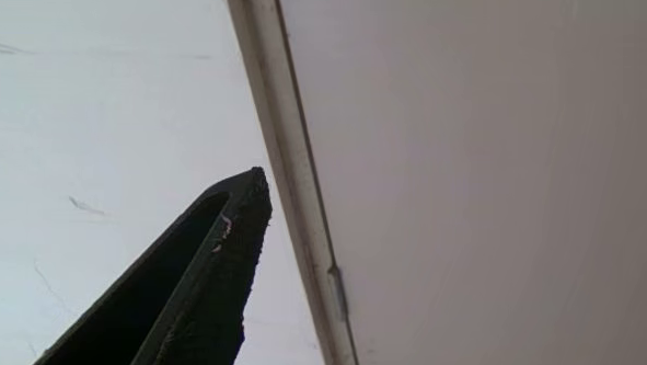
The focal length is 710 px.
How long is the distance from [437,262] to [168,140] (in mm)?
334

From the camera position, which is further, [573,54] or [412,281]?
[412,281]

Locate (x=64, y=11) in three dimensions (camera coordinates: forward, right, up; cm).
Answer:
(67.8, -21.6, 14.6)

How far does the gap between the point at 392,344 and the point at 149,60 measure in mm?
518

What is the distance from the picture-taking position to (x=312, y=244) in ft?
2.875

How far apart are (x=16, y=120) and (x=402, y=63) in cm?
38.9

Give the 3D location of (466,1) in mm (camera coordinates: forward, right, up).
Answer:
(615, 125, 158)

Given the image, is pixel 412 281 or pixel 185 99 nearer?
pixel 185 99

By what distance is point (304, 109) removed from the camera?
735 mm

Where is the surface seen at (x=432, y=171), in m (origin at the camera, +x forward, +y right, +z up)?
(0.757, 0.118, 0.013)

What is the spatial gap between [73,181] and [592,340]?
0.663 metres

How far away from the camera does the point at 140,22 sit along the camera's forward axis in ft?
2.197

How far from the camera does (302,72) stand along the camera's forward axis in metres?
0.706

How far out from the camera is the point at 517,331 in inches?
36.49

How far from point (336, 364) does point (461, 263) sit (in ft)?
1.001

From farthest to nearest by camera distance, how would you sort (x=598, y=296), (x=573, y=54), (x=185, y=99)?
(x=598, y=296) > (x=185, y=99) > (x=573, y=54)

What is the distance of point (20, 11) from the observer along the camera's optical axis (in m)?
0.688

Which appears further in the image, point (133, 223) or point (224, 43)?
point (133, 223)

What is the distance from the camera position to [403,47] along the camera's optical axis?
661mm

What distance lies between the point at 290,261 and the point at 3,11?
1.222 feet

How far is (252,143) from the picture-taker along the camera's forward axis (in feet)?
2.436

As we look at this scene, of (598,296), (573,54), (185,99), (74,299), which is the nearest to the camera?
(573,54)

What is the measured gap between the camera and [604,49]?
61.5cm
